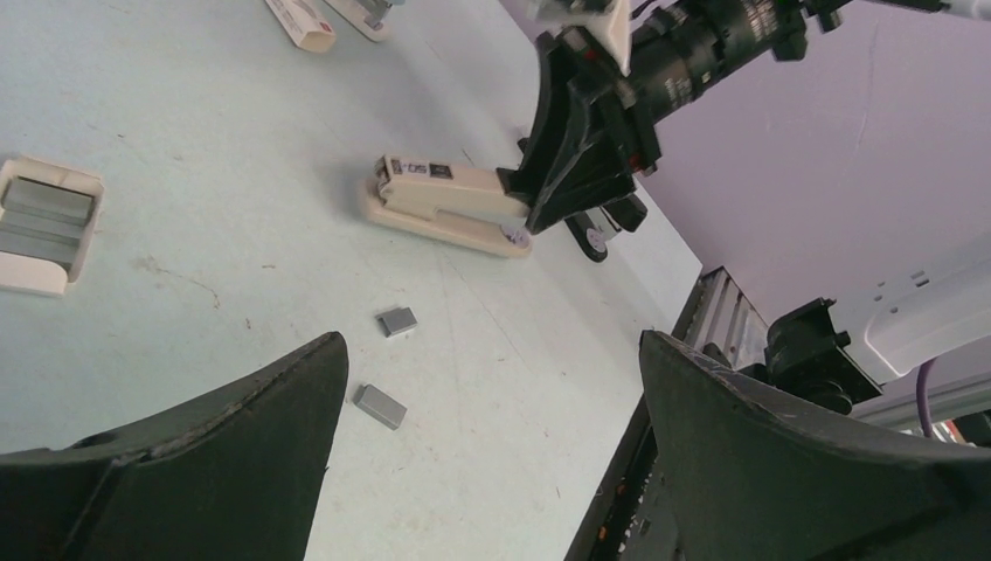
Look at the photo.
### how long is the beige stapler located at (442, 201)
0.114 m

